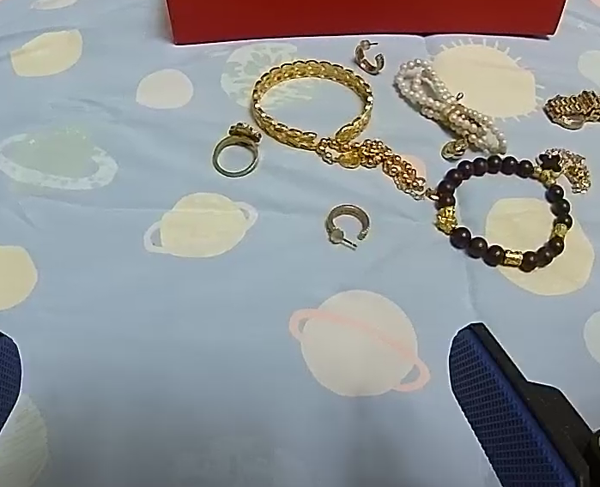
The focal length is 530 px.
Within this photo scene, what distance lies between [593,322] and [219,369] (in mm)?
150

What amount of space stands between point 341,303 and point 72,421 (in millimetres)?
106

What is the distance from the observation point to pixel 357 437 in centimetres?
17.1

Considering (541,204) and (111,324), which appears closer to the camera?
(111,324)

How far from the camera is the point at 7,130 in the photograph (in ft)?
0.78

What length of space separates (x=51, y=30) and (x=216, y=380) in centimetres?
24.1

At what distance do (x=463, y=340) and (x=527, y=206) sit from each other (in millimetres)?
137

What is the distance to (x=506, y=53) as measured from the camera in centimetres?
28.4

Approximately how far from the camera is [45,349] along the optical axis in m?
0.18

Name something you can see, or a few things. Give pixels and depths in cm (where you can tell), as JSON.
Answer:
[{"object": "gold watch band", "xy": [586, 108]}, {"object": "light blue planet-print cloth", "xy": [81, 279], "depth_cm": 19.8}, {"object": "empty red box", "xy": [366, 0], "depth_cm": 26.5}, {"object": "gold chain", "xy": [392, 162]}, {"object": "gold bangle", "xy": [306, 104]}, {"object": "dark bead bracelet", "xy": [505, 212]}]

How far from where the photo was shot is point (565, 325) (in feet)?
0.64

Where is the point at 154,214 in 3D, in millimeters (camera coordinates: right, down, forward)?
(-60, -12, 216)

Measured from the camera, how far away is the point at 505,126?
0.829 ft

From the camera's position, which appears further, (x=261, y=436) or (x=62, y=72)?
(x=62, y=72)

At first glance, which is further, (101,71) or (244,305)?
(101,71)

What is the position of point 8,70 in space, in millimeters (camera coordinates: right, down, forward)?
(-169, -98, 264)

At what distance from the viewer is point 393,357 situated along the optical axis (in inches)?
7.34

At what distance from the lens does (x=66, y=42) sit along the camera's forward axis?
278 millimetres
